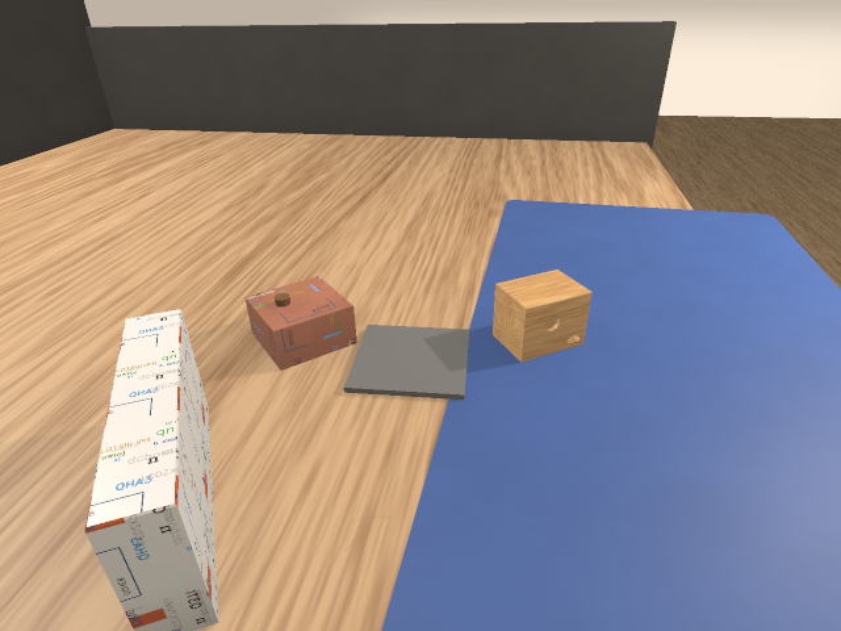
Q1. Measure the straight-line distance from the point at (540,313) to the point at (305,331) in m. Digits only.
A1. 0.19

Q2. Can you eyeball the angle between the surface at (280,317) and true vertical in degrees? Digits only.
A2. 90

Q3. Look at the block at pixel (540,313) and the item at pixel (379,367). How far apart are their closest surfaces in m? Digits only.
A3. 0.02

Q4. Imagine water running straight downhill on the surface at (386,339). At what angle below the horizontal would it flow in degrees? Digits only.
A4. 0

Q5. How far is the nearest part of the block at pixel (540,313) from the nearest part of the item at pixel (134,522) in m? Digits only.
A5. 0.24

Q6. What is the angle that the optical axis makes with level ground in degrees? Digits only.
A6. 31

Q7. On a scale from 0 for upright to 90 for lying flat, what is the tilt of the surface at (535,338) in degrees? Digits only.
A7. 0

